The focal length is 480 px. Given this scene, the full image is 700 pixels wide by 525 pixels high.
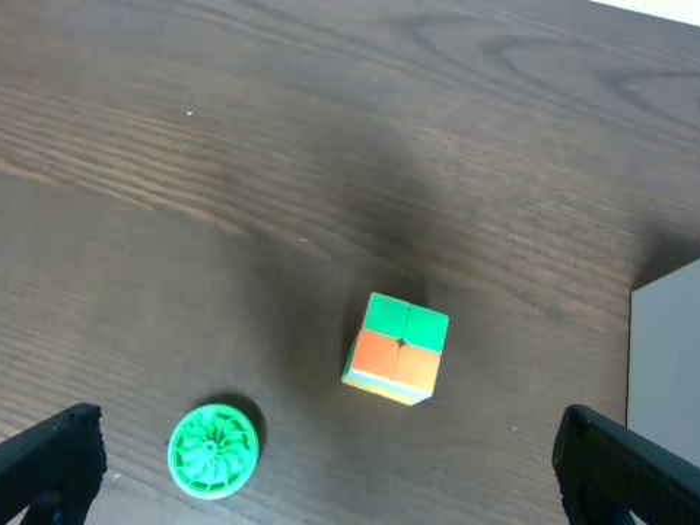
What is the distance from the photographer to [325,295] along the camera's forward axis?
0.336 m

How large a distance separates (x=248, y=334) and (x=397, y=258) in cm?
12.1

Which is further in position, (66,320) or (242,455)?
(66,320)

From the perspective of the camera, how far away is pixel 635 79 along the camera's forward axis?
0.449 metres

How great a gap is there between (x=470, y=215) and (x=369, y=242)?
84mm

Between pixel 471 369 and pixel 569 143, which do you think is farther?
pixel 569 143

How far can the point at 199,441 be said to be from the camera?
269 mm

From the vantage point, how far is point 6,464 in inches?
2.62

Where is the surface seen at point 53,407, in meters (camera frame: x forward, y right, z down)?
(0.286, -0.187, 0.091)

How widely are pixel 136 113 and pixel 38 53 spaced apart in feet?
0.362

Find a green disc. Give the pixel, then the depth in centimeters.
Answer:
[215, 448], 26.8 centimeters

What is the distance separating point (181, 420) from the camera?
0.293m

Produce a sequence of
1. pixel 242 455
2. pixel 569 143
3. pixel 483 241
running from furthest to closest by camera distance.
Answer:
pixel 569 143 > pixel 483 241 > pixel 242 455

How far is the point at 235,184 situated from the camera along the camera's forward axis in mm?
362

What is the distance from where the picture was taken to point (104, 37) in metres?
0.403

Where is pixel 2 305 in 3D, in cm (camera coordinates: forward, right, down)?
(30.6, -23.6, 2.9)

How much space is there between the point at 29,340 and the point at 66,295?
0.119ft

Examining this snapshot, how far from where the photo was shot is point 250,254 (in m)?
0.341
